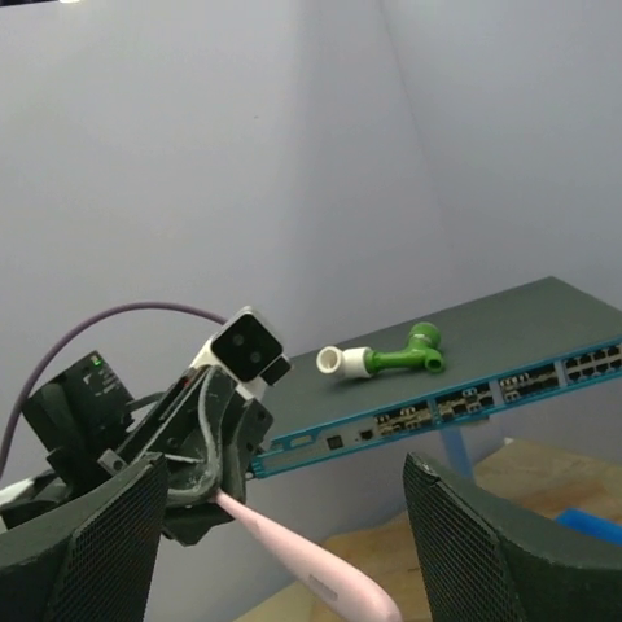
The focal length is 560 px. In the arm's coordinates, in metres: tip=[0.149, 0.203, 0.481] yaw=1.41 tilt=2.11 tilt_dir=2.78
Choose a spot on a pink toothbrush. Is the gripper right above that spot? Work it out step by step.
Pink toothbrush: pixel (336, 582)
Where the gripper would land: (342, 607)
Offset right in the picture ~ -0.001 m
Offset up in the picture ~ 0.010 m
Picture right, in the arm's axes = (cos(yaw), sin(yaw)) = (cos(1.41), sin(1.41)) = (0.160, 0.987)
Picture up, in the arm's axes = (-sin(yaw), cos(yaw)) = (-0.987, 0.160)
Move = offset right * picture right + offset up * picture up = -0.001 * (0.160, 0.987) + 0.010 * (-0.987, 0.160) = (-0.010, 0.001) m
New position = tip + move = (0.149, 0.203) + (-0.010, 0.001) = (0.139, 0.204) m
Distance to move = sqrt((-0.010)**2 + 0.001**2) = 0.010 m
Lined up (within 0.02 m)? 0.010 < 0.02, so yes
